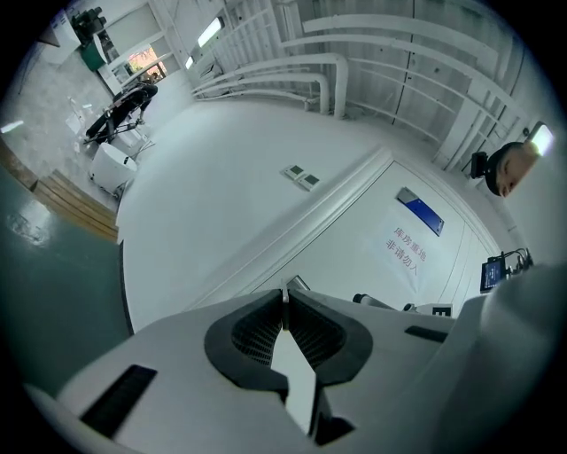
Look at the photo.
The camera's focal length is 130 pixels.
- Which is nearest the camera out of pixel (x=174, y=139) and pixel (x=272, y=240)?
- Pixel (x=272, y=240).
